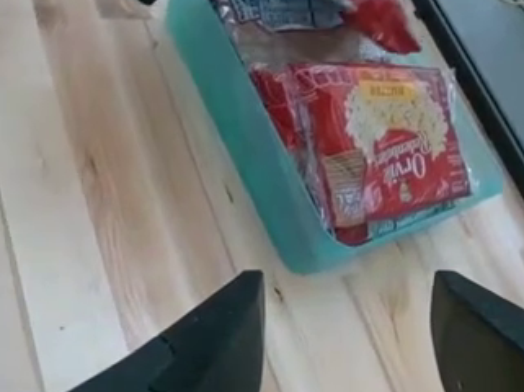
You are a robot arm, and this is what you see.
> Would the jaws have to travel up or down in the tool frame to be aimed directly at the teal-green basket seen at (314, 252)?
down
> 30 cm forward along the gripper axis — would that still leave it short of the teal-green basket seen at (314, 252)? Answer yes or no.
no
